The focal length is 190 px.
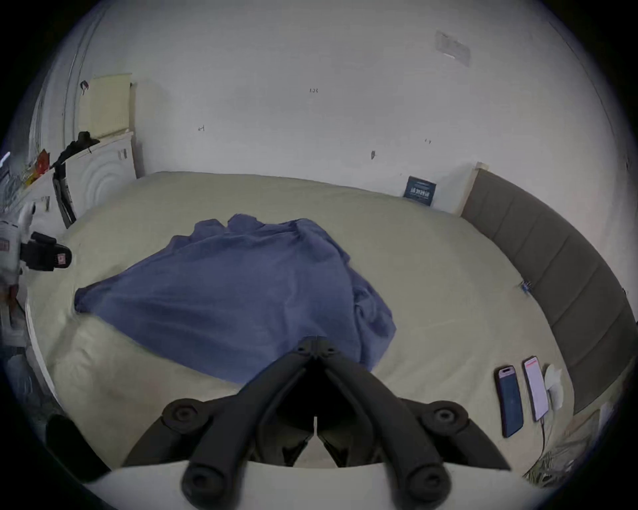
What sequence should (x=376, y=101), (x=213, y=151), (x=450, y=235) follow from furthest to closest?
(x=213, y=151) > (x=376, y=101) > (x=450, y=235)

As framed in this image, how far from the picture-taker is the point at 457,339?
0.876 feet

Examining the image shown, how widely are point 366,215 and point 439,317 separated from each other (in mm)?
412

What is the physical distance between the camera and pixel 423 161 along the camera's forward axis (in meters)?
0.822

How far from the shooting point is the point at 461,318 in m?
0.304

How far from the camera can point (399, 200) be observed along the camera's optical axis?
0.845 meters

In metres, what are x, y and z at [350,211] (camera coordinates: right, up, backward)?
(0.108, 0.153, -0.631)

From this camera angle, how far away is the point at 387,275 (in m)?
0.387

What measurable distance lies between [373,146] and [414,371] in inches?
37.07

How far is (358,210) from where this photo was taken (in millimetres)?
645

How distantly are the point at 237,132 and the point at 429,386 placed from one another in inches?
47.63

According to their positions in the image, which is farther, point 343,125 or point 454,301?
point 343,125

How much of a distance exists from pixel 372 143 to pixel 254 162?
62.9 cm

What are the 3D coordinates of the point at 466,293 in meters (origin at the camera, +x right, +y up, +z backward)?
(0.358, -0.092, -0.361)

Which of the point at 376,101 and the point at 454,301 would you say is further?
the point at 376,101

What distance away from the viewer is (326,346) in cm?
9.6

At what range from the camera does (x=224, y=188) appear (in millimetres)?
700

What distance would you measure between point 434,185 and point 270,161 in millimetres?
915

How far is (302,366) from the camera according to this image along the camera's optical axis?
0.252ft

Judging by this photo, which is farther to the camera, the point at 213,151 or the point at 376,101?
the point at 213,151

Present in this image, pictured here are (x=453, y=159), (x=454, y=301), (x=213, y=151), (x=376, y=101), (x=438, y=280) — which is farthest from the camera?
(x=213, y=151)

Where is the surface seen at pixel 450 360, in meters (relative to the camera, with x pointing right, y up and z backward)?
(0.222, -0.178, -0.236)

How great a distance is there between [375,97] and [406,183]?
0.481 meters
